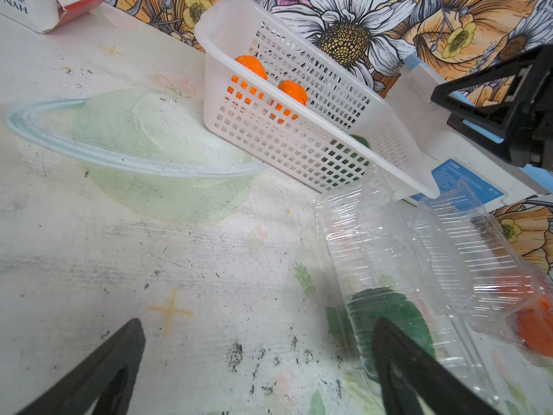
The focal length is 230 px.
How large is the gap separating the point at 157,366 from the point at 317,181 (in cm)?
26.3

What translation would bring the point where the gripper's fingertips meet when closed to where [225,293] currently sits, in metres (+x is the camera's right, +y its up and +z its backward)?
(-0.038, -0.021, -0.103)

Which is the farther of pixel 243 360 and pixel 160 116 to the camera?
pixel 160 116

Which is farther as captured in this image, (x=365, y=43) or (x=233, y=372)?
(x=365, y=43)

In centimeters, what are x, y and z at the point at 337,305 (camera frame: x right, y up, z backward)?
(6.5, -9.9, -26.0)

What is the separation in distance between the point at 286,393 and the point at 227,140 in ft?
0.865

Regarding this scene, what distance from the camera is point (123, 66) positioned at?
11.02 inches

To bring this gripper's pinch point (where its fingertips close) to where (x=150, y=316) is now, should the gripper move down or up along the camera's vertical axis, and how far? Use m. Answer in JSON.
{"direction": "down", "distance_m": 0.025}

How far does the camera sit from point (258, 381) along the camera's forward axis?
178 millimetres

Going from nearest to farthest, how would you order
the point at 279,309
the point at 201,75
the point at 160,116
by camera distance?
the point at 279,309, the point at 160,116, the point at 201,75

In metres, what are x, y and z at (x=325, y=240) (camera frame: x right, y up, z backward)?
(0.062, -0.040, -0.308)

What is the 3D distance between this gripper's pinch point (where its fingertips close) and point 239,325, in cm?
10.7

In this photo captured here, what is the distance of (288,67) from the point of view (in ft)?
1.414

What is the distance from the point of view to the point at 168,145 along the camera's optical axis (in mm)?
252

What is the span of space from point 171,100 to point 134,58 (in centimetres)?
8.2

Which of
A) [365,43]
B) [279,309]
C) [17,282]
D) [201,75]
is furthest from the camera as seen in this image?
[365,43]

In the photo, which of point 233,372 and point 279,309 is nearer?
point 233,372

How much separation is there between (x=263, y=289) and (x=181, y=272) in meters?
0.077

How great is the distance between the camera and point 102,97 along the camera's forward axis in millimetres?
238

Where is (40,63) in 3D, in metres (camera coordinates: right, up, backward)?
(-0.242, 0.138, -0.218)

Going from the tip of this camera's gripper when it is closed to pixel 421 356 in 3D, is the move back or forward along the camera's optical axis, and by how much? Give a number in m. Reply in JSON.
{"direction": "back", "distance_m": 0.020}

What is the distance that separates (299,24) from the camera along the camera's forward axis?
17.44 inches

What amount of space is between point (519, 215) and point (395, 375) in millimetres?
835

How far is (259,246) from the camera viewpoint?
246 millimetres

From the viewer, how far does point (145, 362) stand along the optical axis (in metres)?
0.147

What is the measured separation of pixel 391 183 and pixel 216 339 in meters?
0.258

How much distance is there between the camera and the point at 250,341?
0.190 meters
